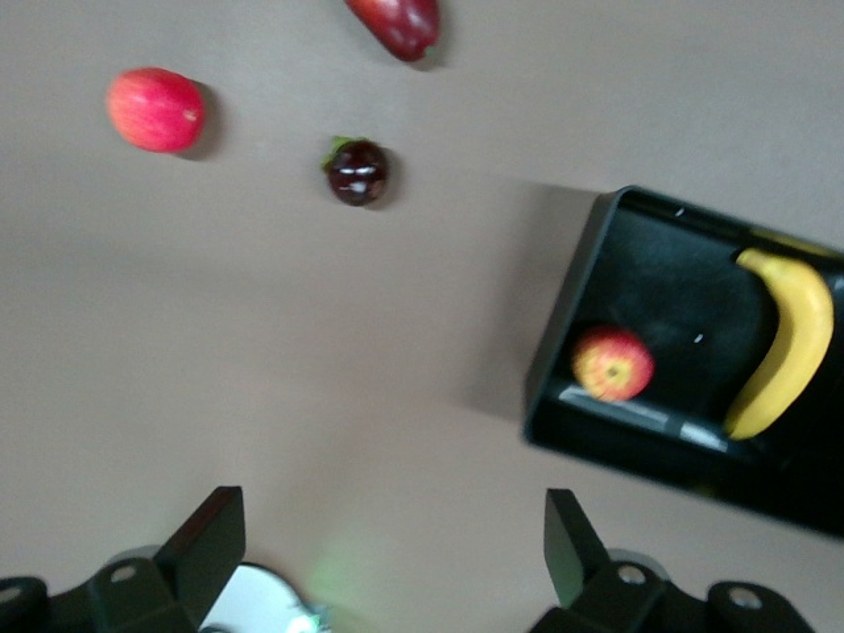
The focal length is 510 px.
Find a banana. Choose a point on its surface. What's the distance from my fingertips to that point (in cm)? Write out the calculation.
Where the fingertips would meet: at (394, 515), depth ~ 16.4 cm
Banana: at (791, 346), depth ~ 47.9 cm
Forward = object depth - fingertip depth = 47.9 - 16.4 = 31.5 cm
Right of the fingertips ~ 35.7 cm
Down from the fingertips ~ -3.9 cm
Total distance = sqrt(forward**2 + right**2 + down**2) = sqrt(31.5**2 + 35.7**2 + (-3.9)**2) = 47.8 cm
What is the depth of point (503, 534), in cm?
62.0
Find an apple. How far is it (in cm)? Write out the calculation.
Pixel: (612, 365)
Edges: (582, 335), (639, 392)
Size in pixels = sqrt((639 - 582)**2 + (392 - 335)**2) = 81 px
Actual size ~ 7.4 cm
Distance from the camera = focal length * actual size / size in pixels = 510 * 7.4 / 81 = 46.6 cm
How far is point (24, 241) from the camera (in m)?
0.568
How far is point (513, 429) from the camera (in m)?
0.577
